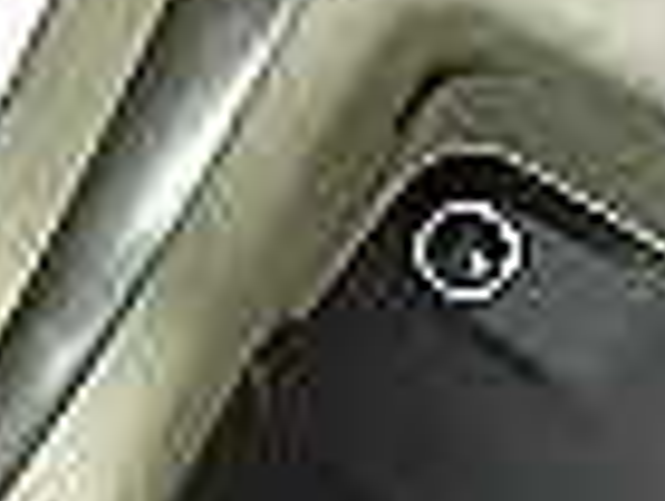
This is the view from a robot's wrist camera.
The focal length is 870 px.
What depth does the camera see the surface at column 274, row 130 at? Answer in meters. Return JSON.
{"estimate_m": 0.778}
1.2 meters: is the surface at column 236, row 409 farther than that from the camera? Return JSON.
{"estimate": false}
Is it the case that the surface at column 602, row 14 lies farther from the camera than the surface at column 159, row 361? Return JSON.
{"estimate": false}
